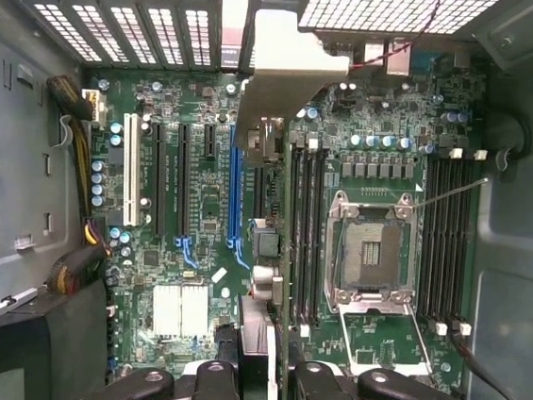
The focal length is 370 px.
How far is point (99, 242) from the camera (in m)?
0.252
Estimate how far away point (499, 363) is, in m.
0.288
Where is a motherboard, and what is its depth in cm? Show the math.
Position in the image: (191, 214)
Endpoints: (106, 230), (473, 227)
Span in pixels = √((473 - 106)² + (230 - 227)²) = 367 px
Actual span ≈ 30.5 cm
Distance = focal length · actual span / span in pixels = 370 · 30.5 / 367 = 30.7 cm
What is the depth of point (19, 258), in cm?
20.7
